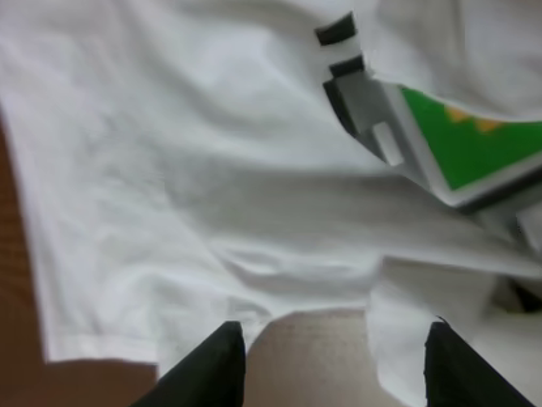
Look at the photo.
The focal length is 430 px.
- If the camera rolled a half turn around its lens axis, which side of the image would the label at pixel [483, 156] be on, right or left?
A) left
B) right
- A
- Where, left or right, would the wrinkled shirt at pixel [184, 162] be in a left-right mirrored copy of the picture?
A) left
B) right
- B
